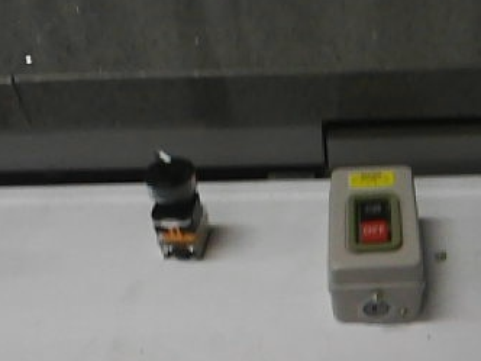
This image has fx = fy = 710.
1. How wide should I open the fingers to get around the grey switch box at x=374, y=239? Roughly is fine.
roughly 0.06 metres
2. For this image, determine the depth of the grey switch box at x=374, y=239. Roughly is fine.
Its depth is about 0.43 metres.
